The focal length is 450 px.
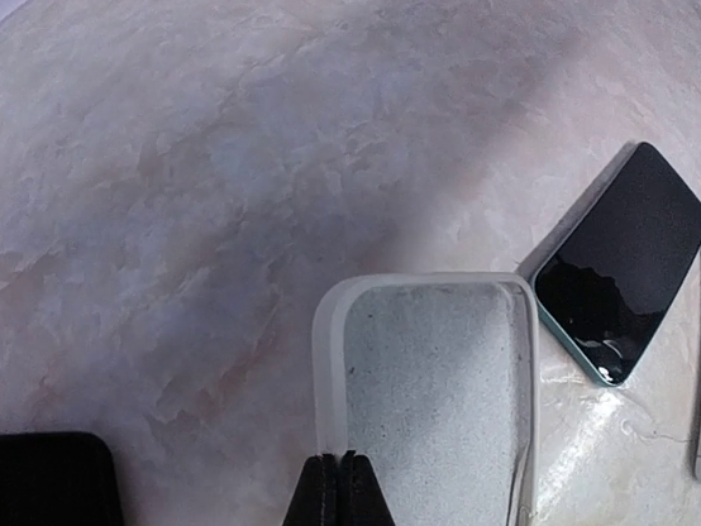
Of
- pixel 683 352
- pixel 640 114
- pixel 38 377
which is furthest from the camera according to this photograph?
pixel 640 114

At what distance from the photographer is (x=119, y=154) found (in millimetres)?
207

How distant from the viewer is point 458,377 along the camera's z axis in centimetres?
12.3

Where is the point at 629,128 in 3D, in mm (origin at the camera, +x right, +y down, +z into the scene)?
(183, -86, 243)

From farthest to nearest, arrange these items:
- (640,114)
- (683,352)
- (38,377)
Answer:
(640,114), (683,352), (38,377)

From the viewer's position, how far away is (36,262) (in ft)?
0.61

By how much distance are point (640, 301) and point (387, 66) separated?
18.8cm

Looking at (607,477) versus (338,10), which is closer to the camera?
(607,477)

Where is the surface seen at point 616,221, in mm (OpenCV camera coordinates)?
(142, -21, 209)

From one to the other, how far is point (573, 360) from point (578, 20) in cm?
25.3

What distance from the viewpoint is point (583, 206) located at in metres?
0.22

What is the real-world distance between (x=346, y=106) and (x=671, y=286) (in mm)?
203

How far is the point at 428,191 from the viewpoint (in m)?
0.21

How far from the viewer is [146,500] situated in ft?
0.52

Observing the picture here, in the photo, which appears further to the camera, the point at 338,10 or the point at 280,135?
the point at 338,10

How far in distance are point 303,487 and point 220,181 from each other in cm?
16.2

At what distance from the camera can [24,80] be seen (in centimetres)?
22.0

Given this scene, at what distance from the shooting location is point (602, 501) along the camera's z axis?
0.17 metres

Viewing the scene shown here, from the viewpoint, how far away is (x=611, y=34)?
27.5 centimetres

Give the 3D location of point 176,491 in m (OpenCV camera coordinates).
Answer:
(-0.071, 0.096, 0.160)

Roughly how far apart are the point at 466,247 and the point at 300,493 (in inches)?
6.02

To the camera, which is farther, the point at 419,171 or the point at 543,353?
the point at 419,171
